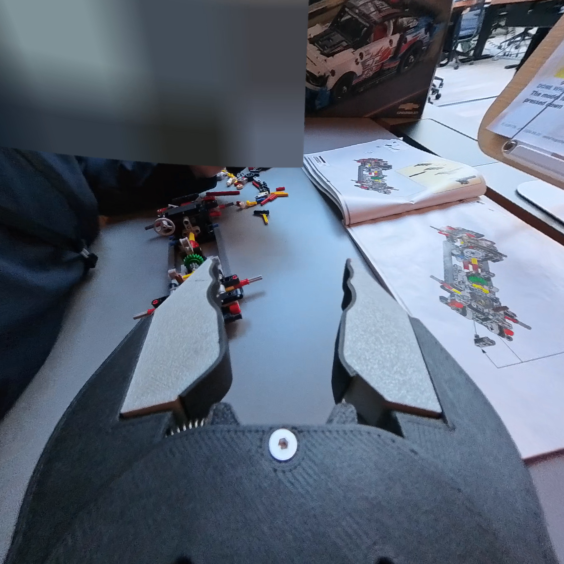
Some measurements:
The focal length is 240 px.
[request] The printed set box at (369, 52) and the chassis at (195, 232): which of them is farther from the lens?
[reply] The printed set box is farther.
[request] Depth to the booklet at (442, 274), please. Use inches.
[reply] I'd say 9.5 inches.
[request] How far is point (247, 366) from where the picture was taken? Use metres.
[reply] 0.206 metres from the camera.
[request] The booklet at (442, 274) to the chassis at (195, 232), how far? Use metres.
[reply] Around 0.296 metres.
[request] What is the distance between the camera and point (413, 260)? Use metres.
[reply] About 0.259 metres.
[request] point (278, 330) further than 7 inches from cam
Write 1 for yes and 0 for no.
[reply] 1
